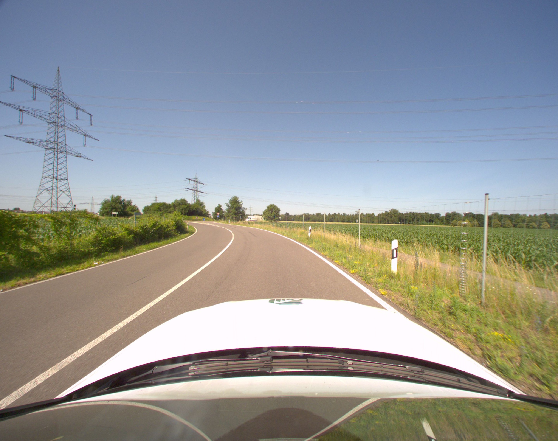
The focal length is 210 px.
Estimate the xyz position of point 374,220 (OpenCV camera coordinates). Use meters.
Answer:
(3.34, 0.06, 7.59)

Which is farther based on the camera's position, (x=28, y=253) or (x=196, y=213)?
(x=196, y=213)

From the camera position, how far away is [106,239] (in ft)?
34.1

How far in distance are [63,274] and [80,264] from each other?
1.44 meters

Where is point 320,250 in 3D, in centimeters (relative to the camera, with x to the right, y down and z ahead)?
(174, 142, 975)

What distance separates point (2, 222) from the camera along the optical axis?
6351mm

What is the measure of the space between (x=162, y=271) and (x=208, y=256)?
8.72 feet

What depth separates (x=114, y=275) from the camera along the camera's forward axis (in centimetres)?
645

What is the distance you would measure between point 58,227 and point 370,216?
12124 mm

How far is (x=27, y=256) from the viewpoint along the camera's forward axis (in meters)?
7.08

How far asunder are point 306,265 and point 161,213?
235ft

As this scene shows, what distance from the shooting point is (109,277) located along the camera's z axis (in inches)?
240

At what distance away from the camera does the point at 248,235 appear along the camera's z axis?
20761 millimetres

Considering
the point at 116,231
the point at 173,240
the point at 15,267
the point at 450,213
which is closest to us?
the point at 450,213

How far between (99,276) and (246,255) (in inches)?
195

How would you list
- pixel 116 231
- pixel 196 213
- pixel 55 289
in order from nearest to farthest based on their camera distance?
pixel 55 289
pixel 116 231
pixel 196 213

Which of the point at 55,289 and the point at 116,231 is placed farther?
the point at 116,231

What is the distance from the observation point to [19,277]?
6259 mm

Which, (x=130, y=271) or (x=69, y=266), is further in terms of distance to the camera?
(x=69, y=266)

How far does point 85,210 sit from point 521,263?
7634 centimetres

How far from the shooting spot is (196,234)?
2341 cm

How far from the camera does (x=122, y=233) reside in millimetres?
12419

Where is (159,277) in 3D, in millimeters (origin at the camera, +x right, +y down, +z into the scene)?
(-3562, 1648, 6023)
